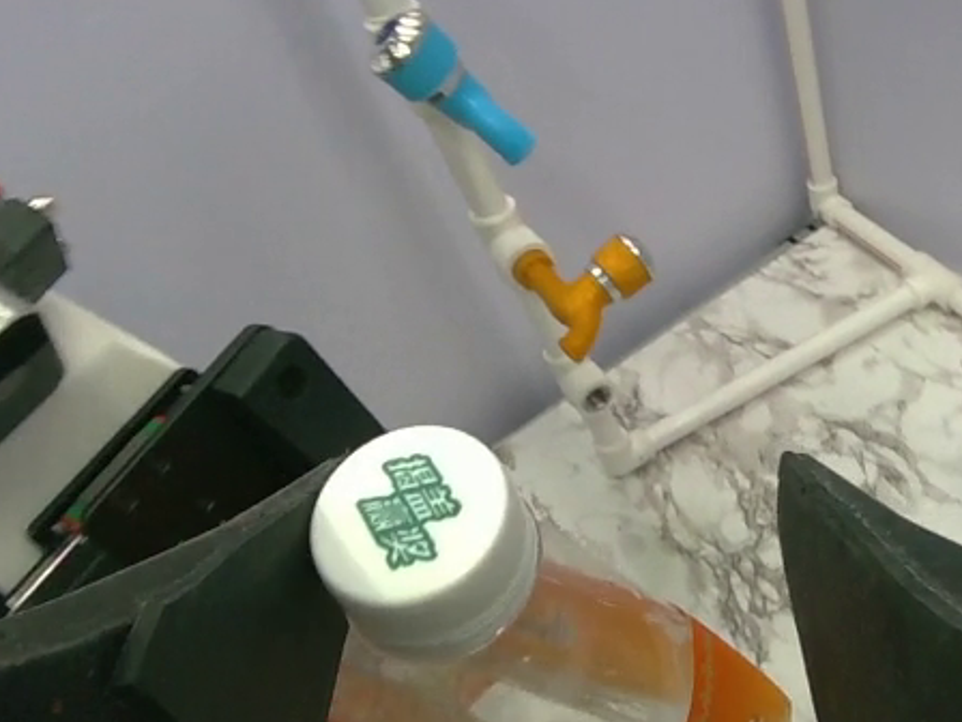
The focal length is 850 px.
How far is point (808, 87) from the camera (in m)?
0.870
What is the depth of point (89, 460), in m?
0.184
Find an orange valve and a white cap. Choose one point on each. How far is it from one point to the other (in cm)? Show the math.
Orange valve: at (617, 273), depth ≈ 53.9 cm
White cap: at (426, 531), depth ≈ 11.3 cm
Gap in the image plane ≈ 8.7 cm
Depth gap = 53.9 - 11.3 = 42.6 cm
Distance = √(gap in the image plane² + depth gap²) = √(8.7² + 42.6²) = 43.5 cm
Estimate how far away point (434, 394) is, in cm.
85.8
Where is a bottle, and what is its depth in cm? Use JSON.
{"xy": [548, 703], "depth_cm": 14.6}
